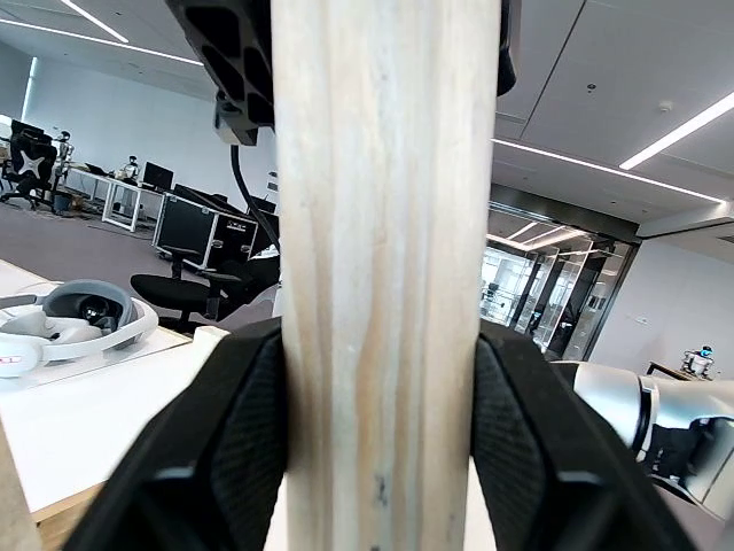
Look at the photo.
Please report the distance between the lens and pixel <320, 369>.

0.070 m

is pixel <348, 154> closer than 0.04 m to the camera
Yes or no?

No

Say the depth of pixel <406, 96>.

0.064 m

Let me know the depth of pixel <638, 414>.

0.229 m

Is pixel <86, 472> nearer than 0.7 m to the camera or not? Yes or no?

Yes

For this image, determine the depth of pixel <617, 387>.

0.239 m

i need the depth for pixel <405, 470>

0.072 m

